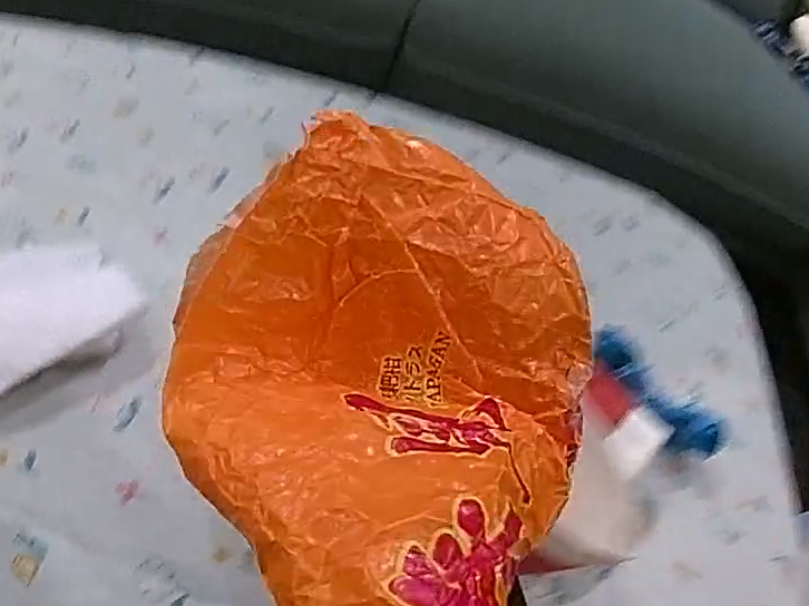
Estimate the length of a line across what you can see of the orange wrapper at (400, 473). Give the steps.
True span ≈ 7.6 cm
Opposite edges: (162, 396), (556, 524)
Span in pixels = √((556 - 162)² + (524 - 396)²) = 414 px
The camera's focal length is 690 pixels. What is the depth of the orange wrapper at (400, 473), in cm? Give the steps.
Depth = focal length × true span / span in pixels = 690 × 7.6 / 414 = 12.7 cm
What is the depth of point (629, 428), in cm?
30.1
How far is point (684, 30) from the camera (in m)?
0.82
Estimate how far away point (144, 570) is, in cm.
23.7
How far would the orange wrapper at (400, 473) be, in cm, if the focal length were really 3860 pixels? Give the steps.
Depth = focal length × true span / span in pixels = 3860 × 7.6 / 414 = 70.9 cm
